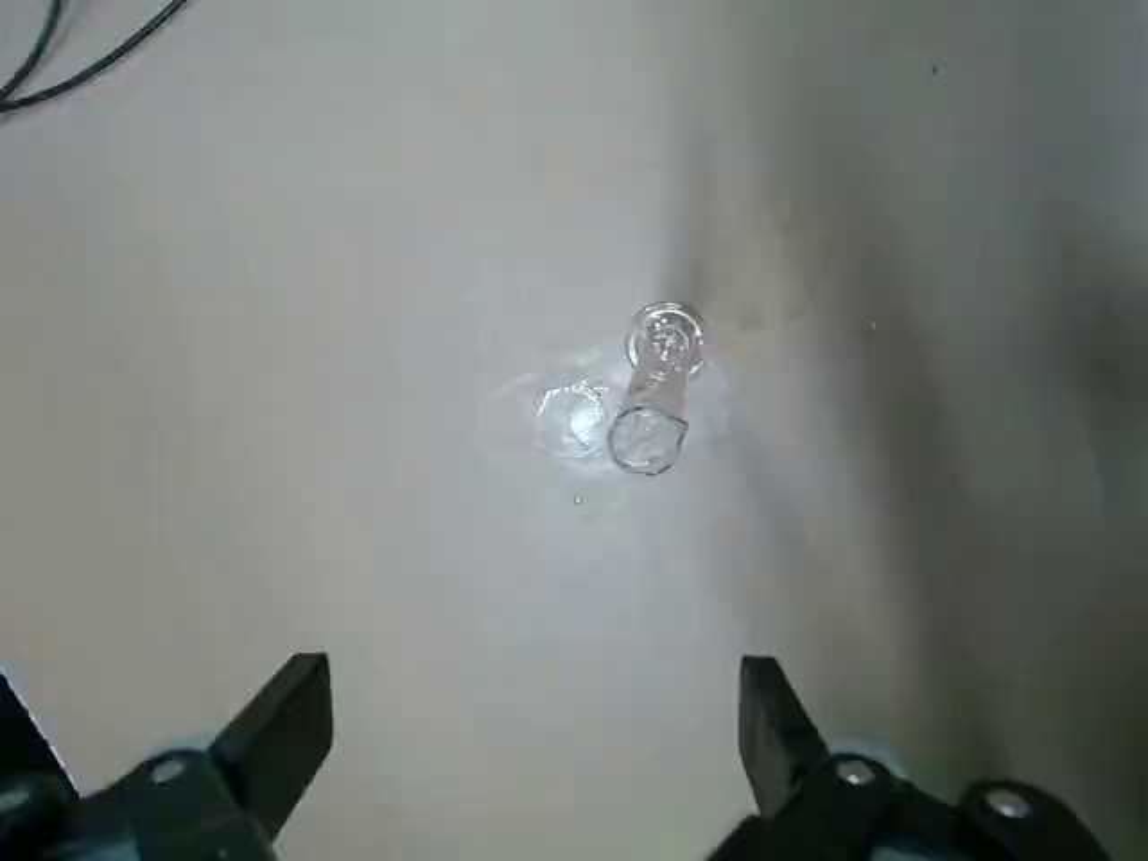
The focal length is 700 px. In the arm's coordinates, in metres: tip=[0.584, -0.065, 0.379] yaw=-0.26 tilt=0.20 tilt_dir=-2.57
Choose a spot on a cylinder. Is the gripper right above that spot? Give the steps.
Cylinder: pixel (655, 386)
Where the gripper would land: (643, 371)
Offset right in the picture ≈ 0.009 m
Offset up in the picture ≈ -0.011 m
Picture right, in the arm's axes = (cos(yaw), sin(yaw)) = (cos(-0.26), sin(-0.26)) = (0.966, -0.257)
Picture up, in the arm's axes = (-sin(yaw), cos(yaw)) = (0.257, 0.966)
Move = offset right × picture right + offset up × picture up = 0.009 × (0.966, -0.257) + (-0.011) × (0.257, 0.966) = (0.006, -0.013) m
Goal = tip + move = (0.584, -0.065) + (0.006, -0.013) = (0.590, -0.078) m
Length of the move = √(0.006² + (-0.013)²) = 0.014 m
Lined up (within 0.02 m)? 0.014 < 0.02, so yes
